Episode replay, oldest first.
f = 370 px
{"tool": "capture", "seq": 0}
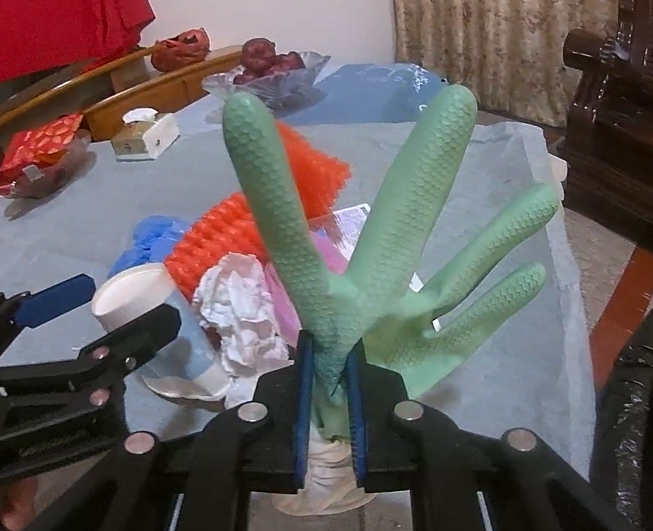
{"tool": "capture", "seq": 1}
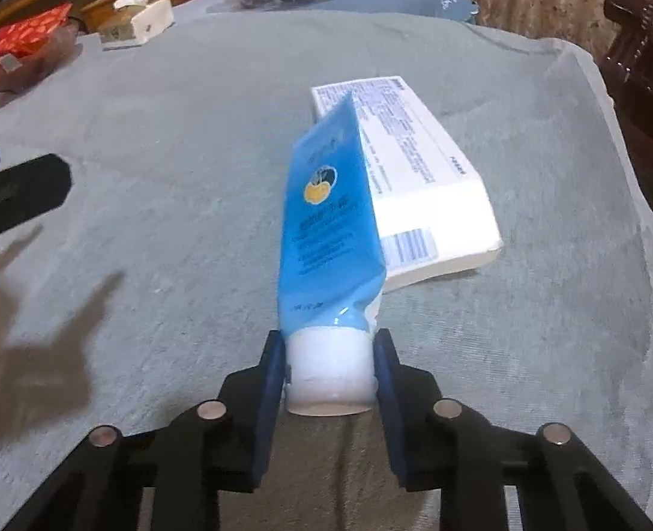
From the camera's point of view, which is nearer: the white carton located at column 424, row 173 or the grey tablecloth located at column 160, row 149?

It looks like the white carton is nearer.

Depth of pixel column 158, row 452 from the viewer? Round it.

It's about 0.06 m away.

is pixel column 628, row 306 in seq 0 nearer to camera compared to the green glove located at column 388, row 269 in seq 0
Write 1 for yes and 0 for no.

0

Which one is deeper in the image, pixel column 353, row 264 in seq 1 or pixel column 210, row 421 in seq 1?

Pixel column 353, row 264 in seq 1 sits farther back.

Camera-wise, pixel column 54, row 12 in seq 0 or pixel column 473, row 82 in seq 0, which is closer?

Pixel column 54, row 12 in seq 0 is closest.

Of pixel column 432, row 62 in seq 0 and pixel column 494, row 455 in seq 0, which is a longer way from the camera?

Probably pixel column 432, row 62 in seq 0.

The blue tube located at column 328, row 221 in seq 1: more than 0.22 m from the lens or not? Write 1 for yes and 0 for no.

0

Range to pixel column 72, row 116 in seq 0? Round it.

Its depth is about 0.64 m.

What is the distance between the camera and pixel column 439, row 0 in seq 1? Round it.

It's 0.65 m away.

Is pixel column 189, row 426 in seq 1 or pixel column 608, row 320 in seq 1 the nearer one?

That's pixel column 189, row 426 in seq 1.

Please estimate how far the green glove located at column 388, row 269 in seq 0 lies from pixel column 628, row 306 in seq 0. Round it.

~1.04 m

